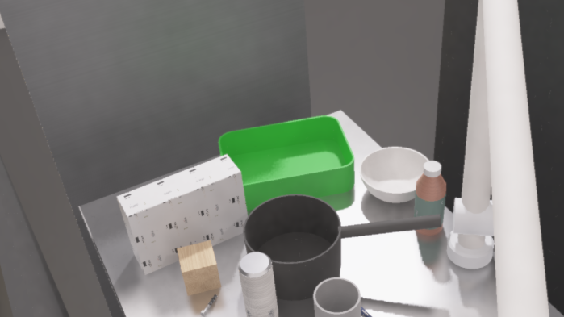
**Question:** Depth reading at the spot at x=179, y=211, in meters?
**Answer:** Approx. 1.21m

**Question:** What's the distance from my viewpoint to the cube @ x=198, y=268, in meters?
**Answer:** Approx. 1.17m

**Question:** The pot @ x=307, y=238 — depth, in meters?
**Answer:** Approx. 1.29m

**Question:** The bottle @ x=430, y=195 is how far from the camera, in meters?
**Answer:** Approx. 1.21m

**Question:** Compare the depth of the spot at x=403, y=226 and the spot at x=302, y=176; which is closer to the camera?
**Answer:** The spot at x=403, y=226

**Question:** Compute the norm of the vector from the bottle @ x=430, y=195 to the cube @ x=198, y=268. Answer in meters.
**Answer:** Approx. 0.42m

